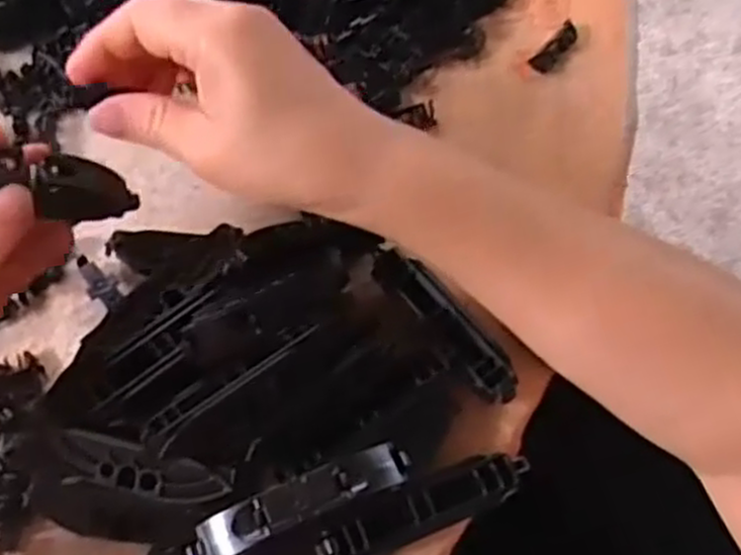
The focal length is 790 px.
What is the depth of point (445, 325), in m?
0.32
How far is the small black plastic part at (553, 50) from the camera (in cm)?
39.7
